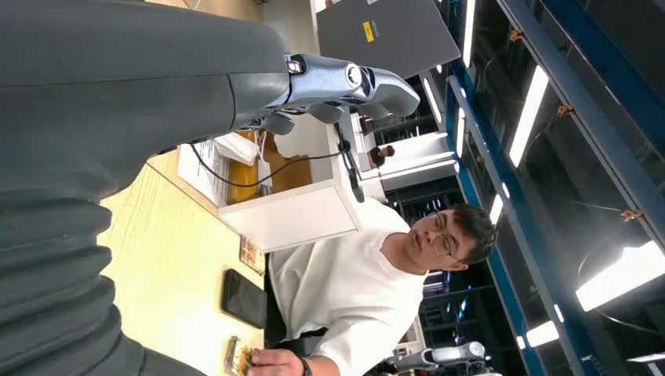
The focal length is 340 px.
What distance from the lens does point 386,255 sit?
2.825 ft

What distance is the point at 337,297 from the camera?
83.3cm

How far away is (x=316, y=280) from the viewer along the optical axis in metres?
0.868

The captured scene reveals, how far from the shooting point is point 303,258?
34.97 inches

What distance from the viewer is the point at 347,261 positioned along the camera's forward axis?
863 mm

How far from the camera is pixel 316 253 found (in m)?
0.884
